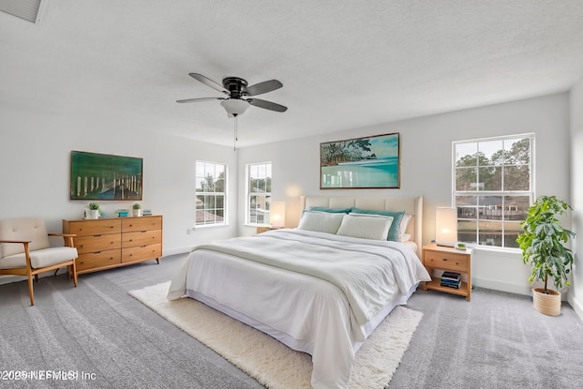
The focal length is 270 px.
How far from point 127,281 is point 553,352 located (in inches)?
194

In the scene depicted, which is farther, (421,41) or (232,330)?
(232,330)

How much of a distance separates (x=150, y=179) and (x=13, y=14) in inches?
144

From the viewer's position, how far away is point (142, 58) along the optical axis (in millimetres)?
2468

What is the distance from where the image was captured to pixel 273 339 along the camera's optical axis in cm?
241

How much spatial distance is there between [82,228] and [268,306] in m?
3.47

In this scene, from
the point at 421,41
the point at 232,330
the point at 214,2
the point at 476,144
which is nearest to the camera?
the point at 214,2

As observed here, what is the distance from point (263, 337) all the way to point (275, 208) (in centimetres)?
347

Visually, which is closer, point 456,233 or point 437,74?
point 437,74

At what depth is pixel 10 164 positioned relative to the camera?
3793mm

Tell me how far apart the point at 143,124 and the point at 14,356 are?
3.62 meters

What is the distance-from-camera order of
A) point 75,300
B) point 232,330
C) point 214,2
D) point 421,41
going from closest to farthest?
point 214,2 → point 421,41 → point 232,330 → point 75,300

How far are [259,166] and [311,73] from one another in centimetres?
407

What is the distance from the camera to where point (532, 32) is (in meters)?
2.03

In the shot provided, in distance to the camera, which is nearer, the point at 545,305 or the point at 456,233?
the point at 545,305

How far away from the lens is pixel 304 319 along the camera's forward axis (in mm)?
2067

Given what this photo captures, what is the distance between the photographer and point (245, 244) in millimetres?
3323

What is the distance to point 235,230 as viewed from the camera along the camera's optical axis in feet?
22.8

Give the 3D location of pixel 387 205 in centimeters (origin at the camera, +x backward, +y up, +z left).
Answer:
(-437, -19, -158)

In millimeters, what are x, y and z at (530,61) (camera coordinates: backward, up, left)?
(-2464, 1240, -2232)

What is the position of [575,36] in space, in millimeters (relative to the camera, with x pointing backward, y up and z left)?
(-2075, 1244, -2235)

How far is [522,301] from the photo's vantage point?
128 inches

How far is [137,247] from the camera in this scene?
470 centimetres
